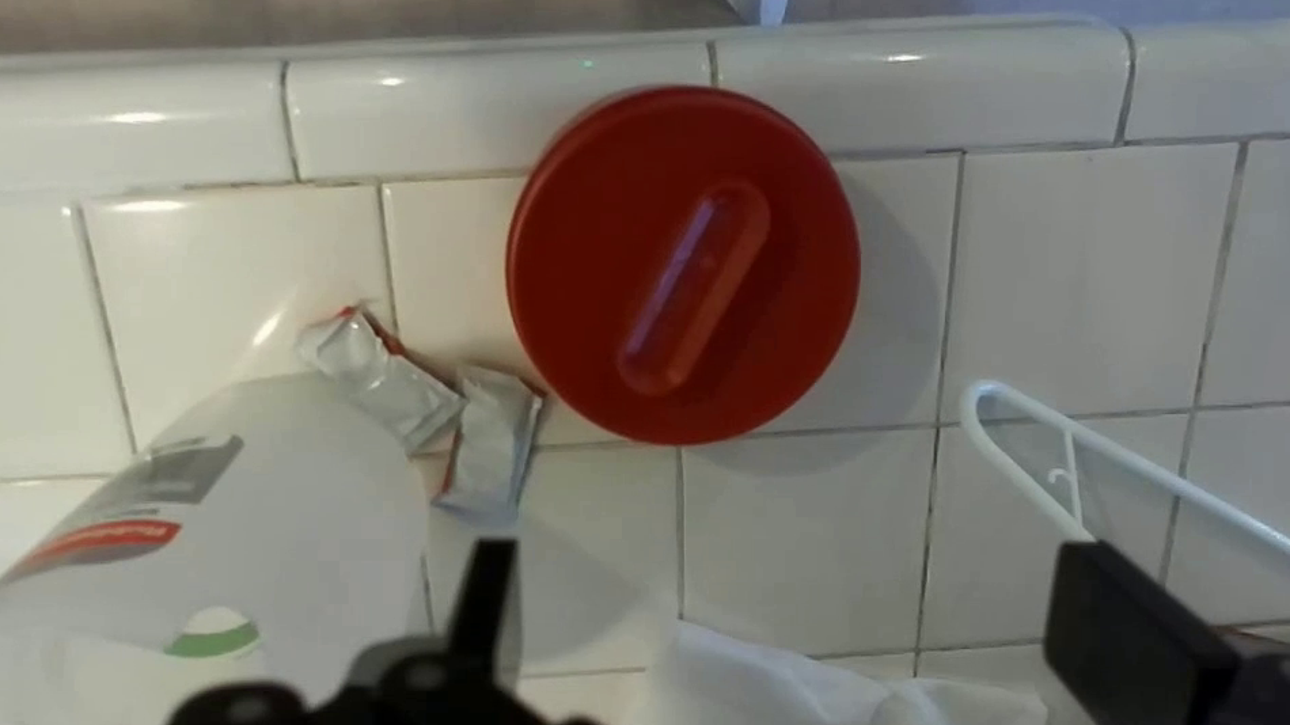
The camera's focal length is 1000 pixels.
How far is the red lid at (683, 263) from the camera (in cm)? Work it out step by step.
Physical span ≈ 11.7 cm
Endpoints: (683, 87), (683, 443)
Span in pixels = 443 - 87 = 356 px
Depth = focal length · physical span / span in pixels = 1000 · 11.7 / 356 = 32.9 cm
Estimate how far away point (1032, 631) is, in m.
0.463
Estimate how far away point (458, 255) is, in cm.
38.6
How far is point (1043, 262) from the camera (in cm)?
39.6
